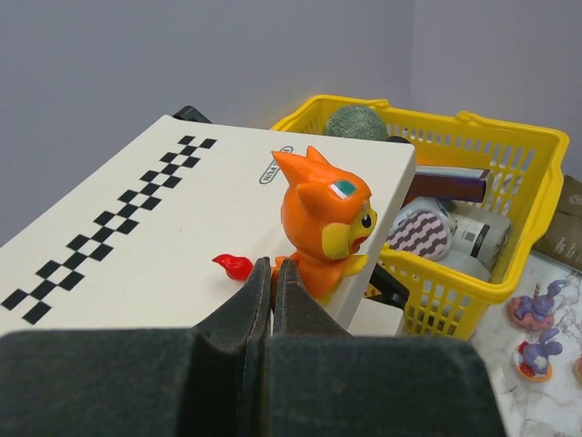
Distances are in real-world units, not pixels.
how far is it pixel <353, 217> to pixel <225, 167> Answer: roughly 6.4 inches
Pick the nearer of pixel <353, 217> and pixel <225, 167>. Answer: Pixel <353, 217> sits closer.
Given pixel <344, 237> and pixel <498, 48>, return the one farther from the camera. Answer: pixel <498, 48>
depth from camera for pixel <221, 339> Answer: It's 2.8 inches away.
